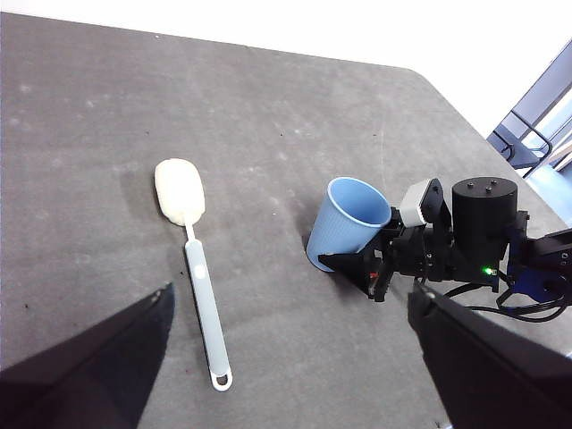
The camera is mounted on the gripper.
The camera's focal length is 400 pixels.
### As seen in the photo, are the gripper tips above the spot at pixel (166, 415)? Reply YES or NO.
YES

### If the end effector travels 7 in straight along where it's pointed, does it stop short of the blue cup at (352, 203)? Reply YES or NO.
YES

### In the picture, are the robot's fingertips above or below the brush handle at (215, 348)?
above

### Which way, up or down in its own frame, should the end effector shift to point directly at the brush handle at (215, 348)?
down

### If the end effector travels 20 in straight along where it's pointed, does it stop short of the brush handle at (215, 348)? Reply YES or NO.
NO

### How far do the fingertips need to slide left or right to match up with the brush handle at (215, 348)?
2.9 in left

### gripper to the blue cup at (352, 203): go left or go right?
right

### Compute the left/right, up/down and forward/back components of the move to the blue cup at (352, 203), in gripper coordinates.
3.0 in right, 3.8 in down, 14.9 in forward

